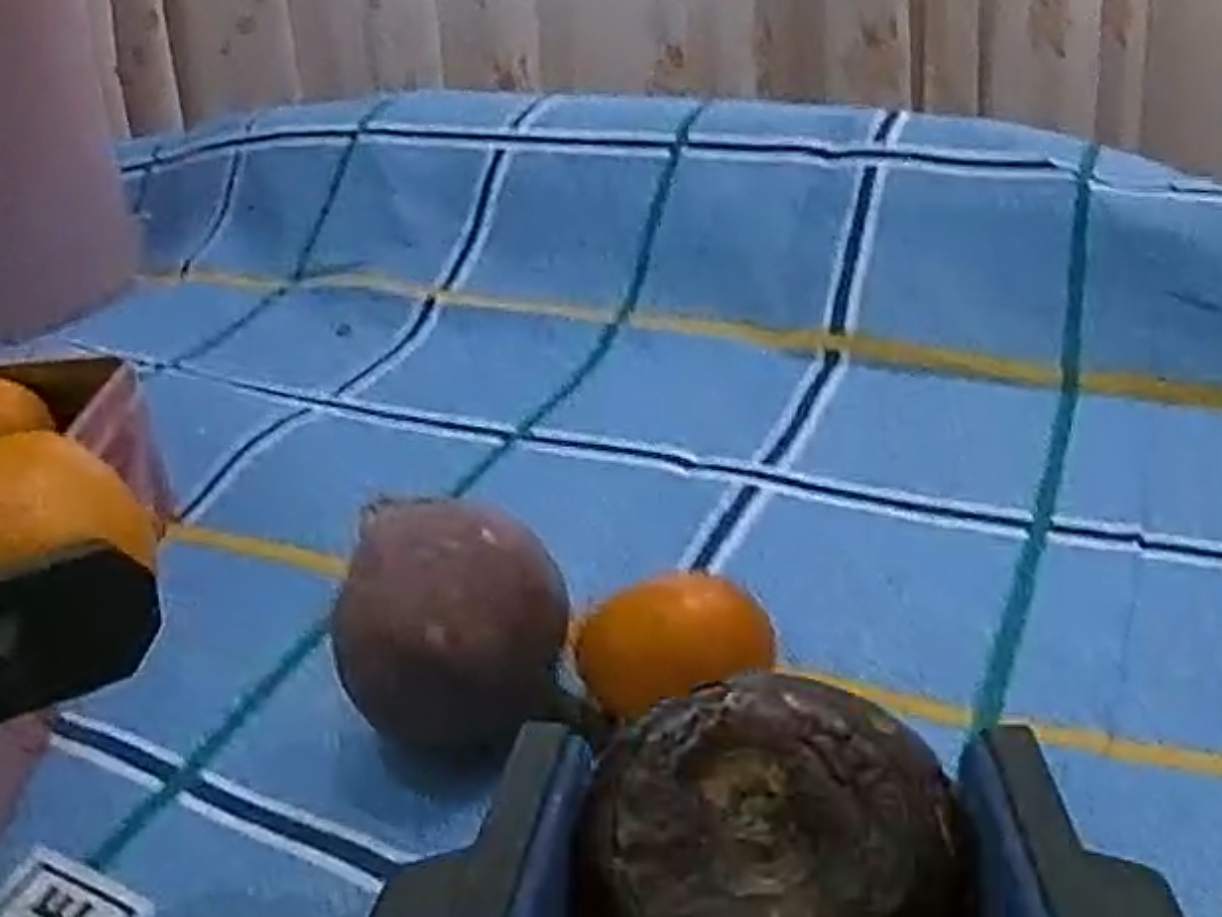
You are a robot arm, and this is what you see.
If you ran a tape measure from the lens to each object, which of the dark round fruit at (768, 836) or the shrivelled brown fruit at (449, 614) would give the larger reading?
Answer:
the shrivelled brown fruit
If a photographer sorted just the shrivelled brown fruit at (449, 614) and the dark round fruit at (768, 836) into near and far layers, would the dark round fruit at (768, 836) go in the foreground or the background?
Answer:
the foreground
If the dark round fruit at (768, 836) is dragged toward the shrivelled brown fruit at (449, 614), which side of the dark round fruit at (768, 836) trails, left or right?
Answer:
right
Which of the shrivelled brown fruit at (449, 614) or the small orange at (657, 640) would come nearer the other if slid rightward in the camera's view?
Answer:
the shrivelled brown fruit
